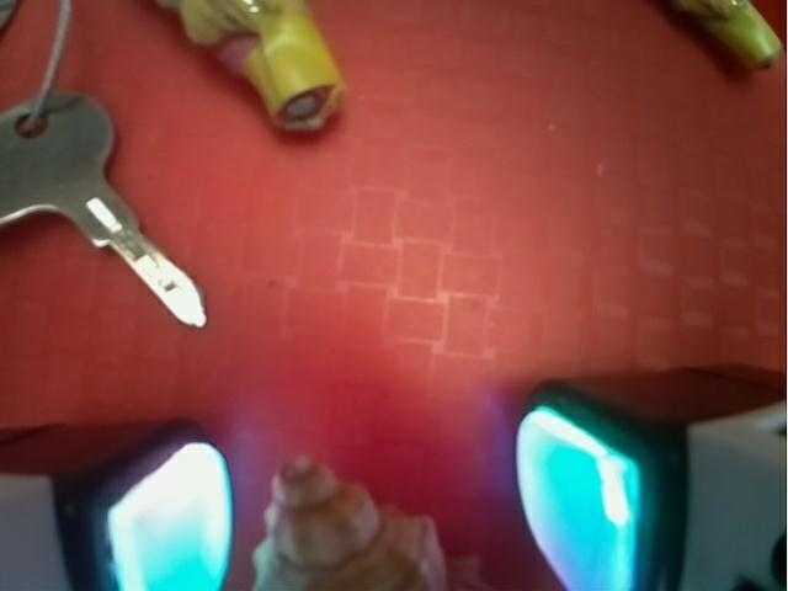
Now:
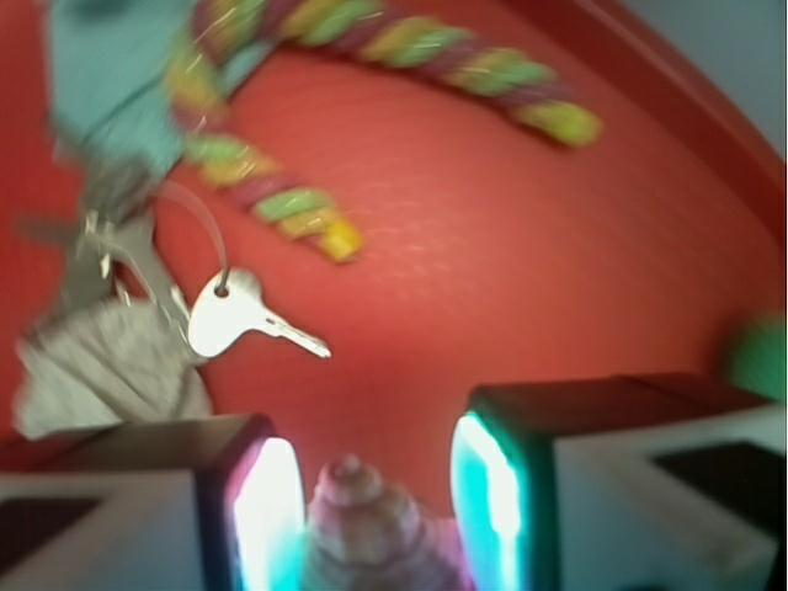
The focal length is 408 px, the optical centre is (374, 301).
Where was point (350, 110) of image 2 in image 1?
out of view
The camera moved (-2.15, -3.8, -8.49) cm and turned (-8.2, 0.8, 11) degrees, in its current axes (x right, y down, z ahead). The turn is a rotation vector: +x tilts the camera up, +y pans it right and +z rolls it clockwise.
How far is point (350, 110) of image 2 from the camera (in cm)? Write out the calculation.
Same point in image 1: out of view, so can't triangulate
Depth ≈ 15.0 cm
